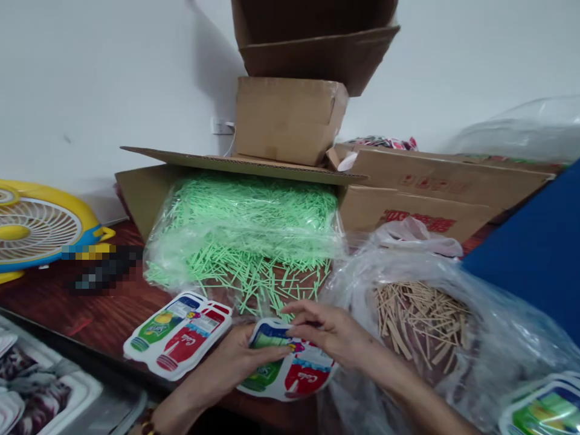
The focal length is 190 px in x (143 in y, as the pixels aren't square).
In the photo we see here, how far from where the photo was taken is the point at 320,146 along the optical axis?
0.82 meters

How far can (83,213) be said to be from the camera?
443mm

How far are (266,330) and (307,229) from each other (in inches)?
14.03

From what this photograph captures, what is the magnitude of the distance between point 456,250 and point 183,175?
83.4cm

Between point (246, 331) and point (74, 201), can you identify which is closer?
point (246, 331)

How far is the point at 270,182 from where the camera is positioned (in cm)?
65.3

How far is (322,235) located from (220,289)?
32.8 cm

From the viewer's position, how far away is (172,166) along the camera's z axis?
52.9 centimetres

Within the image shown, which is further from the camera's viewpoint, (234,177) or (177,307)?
(234,177)

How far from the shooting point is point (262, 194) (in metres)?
0.59

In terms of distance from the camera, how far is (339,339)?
0.21m

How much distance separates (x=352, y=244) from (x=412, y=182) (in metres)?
0.32

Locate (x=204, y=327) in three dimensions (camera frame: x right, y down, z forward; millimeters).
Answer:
(-159, 272, 344)

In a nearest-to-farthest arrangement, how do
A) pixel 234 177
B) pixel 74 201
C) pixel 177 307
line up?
pixel 177 307
pixel 74 201
pixel 234 177

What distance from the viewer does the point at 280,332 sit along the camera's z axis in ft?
0.84

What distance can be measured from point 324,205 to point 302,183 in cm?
12.9

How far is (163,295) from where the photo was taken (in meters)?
0.42

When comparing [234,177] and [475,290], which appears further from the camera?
[234,177]

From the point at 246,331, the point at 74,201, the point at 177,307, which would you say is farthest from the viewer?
the point at 74,201

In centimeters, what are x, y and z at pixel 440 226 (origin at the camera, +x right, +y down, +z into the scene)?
(52.6, 4.0, 68.1)

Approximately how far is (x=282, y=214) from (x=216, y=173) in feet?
1.00

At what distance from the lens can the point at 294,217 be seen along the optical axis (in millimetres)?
575

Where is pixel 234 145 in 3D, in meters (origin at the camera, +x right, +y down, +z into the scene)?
(-0.288, -0.492, 0.973)
